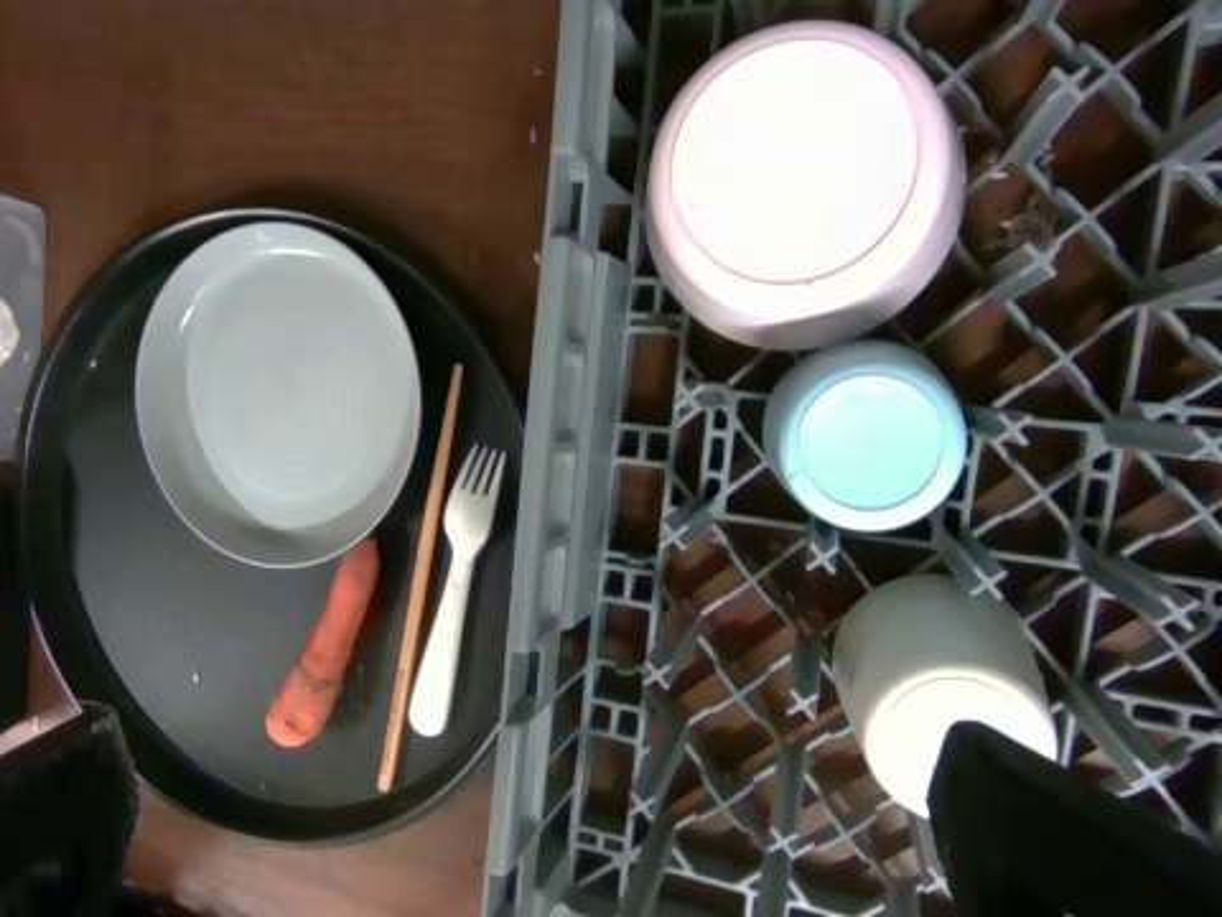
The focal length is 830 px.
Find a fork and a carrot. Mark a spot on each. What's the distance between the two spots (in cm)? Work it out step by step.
Fork: at (469, 508), depth ≈ 42.1 cm
Carrot: at (301, 711), depth ≈ 44.8 cm
Gap across the image ≈ 14.6 cm
Depth gap = 44.8 - 42.1 = 2.7 cm
Total distance = √(gap across the image² + depth gap²) = √(14.6² + 2.7²) = 14.8 cm
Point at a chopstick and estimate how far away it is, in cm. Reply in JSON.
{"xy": [454, 398], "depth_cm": 42.6}
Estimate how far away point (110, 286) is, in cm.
48.7
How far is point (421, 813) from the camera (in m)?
0.44
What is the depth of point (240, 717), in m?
0.50
